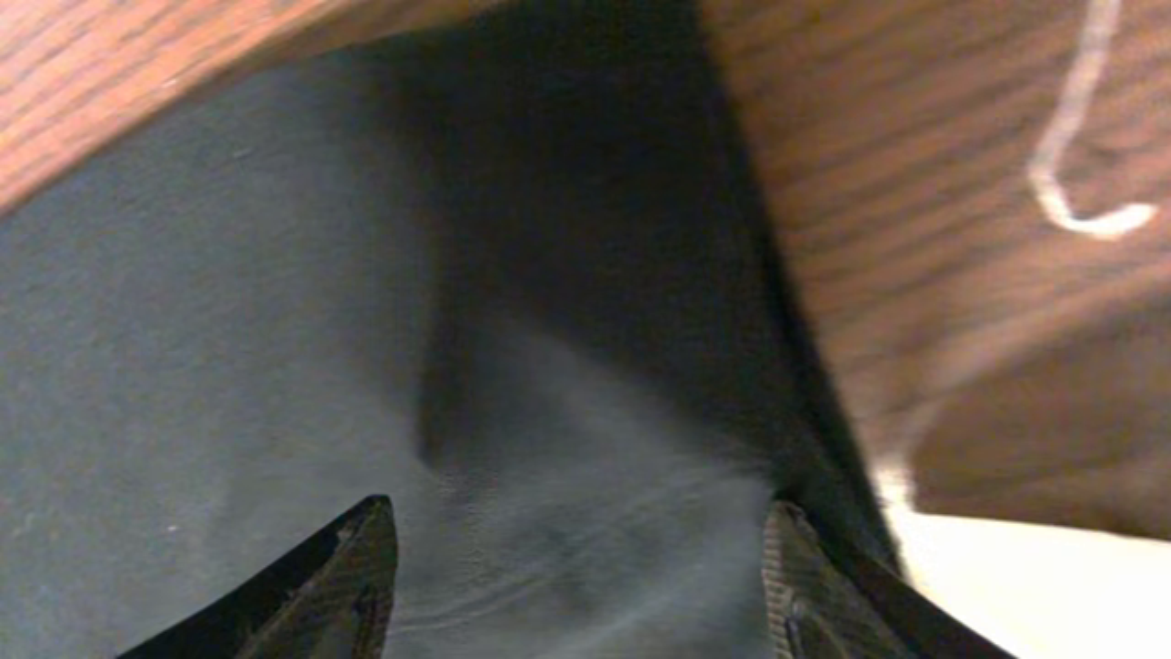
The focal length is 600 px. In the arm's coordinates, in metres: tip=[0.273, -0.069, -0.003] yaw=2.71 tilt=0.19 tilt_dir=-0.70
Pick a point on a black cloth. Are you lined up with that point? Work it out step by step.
Black cloth: at (547, 367)
Where the gripper would land: (590, 501)
Error right in the picture: about -0.007 m
Error up in the picture: about 0.027 m
Picture right, in the arm's axes = (cos(yaw), sin(yaw)) = (cos(2.71), sin(2.71)) = (-0.908, 0.418)
Picture up, in the arm's axes = (-sin(yaw), cos(yaw)) = (-0.418, -0.908)
Move = error right * picture right + error up * picture up = -0.007 * (-0.908, 0.418) + 0.027 * (-0.418, -0.908) = (-0.005, -0.027) m
Target = tip + move = (0.273, -0.069) + (-0.005, -0.027) = (0.268, -0.096) m
Distance to move = sqrt((-0.005)^2 + (-0.027)^2) = 0.027 m
Lined up (within 0.02 m)? 0.027 >= 0.02, so no
